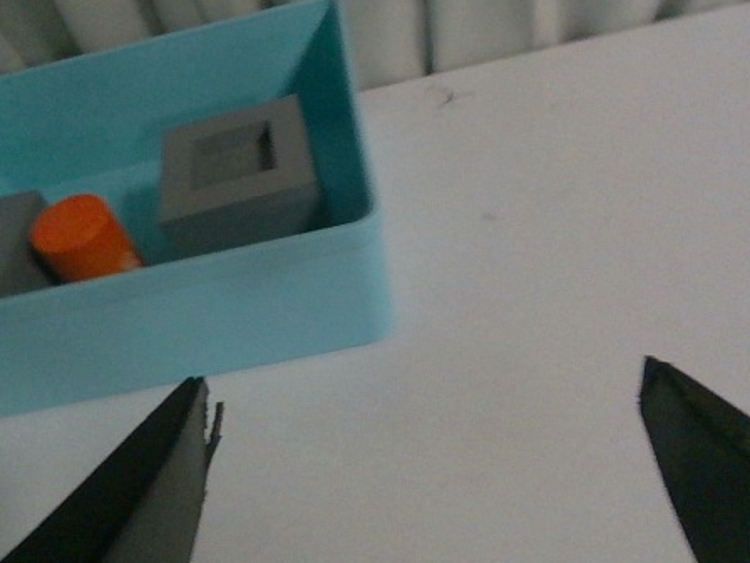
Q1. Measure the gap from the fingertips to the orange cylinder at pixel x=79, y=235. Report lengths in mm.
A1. It's 314 millimetres.

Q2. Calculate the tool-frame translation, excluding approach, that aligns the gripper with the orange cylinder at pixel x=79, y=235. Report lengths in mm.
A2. The alignment correction needed for the orange cylinder at pixel x=79, y=235 in the end effector's frame is 156 millimetres left and 116 millimetres down.

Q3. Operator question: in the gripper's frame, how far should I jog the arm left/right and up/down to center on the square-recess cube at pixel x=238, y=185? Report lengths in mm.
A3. It's 67 millimetres left and 93 millimetres down in the gripper's frame.

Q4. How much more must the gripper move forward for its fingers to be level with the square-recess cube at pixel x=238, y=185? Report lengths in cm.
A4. Estimated 26.2 centimetres.

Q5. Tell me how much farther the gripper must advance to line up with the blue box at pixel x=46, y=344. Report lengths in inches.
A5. Roughly 7.6 inches.

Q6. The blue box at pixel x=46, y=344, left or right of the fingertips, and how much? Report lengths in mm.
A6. Something like 162 millimetres left.

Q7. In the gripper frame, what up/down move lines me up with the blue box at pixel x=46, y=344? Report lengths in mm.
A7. The gripper's vertical error to the blue box at pixel x=46, y=344, expressed in its own frame, is 151 millimetres down.

